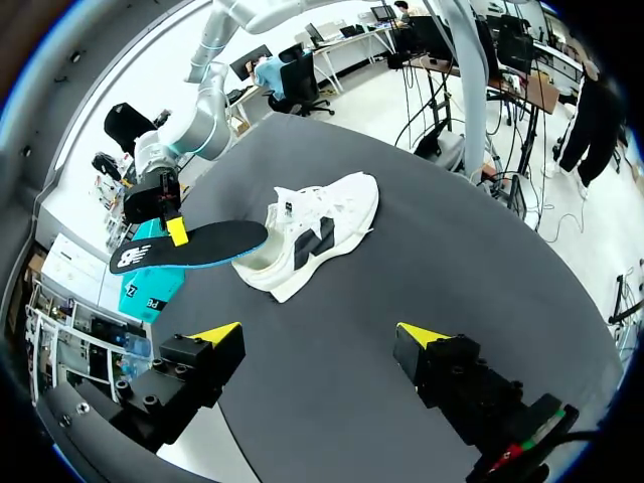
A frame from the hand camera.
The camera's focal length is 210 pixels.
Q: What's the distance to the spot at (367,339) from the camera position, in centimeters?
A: Along the camera's viewing axis, the spot at (367,339) is 28.4 centimeters out.
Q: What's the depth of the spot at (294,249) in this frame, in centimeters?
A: Looking through the camera, the spot at (294,249) is about 32.0 centimeters away.
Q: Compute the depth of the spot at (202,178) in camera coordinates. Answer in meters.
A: The spot at (202,178) lies at roughly 0.947 meters from the camera.
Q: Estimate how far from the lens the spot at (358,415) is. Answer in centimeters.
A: The spot at (358,415) has a depth from the camera of 23.1 centimeters.
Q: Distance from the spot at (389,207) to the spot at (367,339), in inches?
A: The distance from the spot at (367,339) to the spot at (389,207) is 9.1 inches.
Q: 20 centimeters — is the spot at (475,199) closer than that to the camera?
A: No.
